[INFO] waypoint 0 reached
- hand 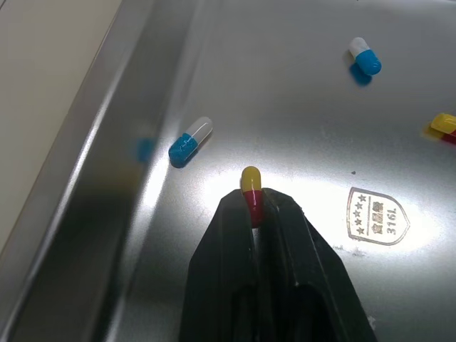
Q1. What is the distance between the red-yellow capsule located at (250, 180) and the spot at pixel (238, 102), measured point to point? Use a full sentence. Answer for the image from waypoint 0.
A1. The vector from the red-yellow capsule located at (250, 180) to the spot at pixel (238, 102) has a length of 3.7 cm.

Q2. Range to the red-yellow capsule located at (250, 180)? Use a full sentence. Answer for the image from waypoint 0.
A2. The estimated depth of the red-yellow capsule located at (250, 180) from the camera is 10.3 cm.

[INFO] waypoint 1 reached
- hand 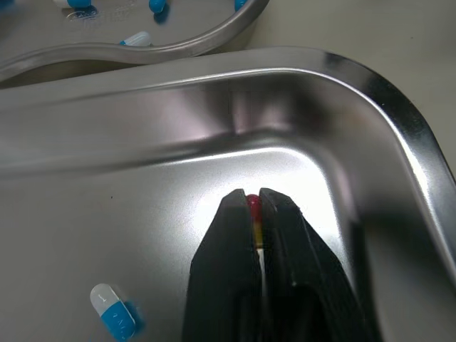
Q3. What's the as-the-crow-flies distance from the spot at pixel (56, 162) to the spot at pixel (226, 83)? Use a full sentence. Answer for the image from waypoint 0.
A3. The Euclidean distance from the spot at pixel (56, 162) to the spot at pixel (226, 83) measures 7.5 cm.

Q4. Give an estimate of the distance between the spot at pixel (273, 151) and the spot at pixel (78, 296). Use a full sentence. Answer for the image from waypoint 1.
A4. A string stretched from the spot at pixel (273, 151) to the spot at pixel (78, 296) would measure 8.8 cm.

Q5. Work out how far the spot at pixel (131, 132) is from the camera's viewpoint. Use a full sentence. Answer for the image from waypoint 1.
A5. The spot at pixel (131, 132) appears at a camera distance of 11.1 cm.

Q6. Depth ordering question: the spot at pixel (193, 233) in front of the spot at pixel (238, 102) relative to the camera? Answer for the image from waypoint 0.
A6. Yep

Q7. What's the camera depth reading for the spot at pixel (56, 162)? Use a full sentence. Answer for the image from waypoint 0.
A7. The spot at pixel (56, 162) sits 7.9 cm from the camera.

